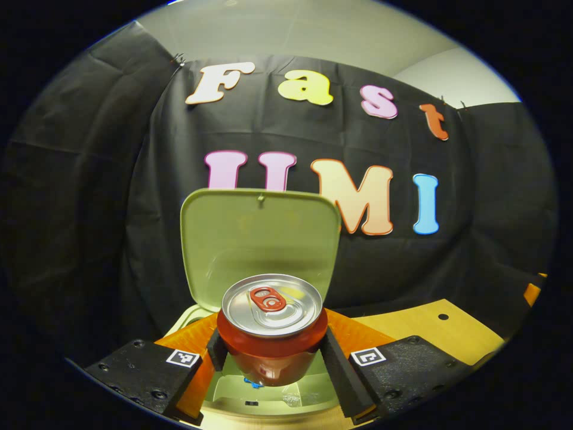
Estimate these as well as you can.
<question>how far away is pixel (418, 303) from the pop can near (271, 325)
Use cm.</question>
<answer>100.4 centimetres.</answer>
<question>how far away is pixel (340, 295) from pixel (327, 163)
Use cm.</question>
<answer>55.4 centimetres.</answer>
<question>how far away is pixel (158, 233) from pixel (128, 132)
Use cm.</question>
<answer>45.4 centimetres.</answer>
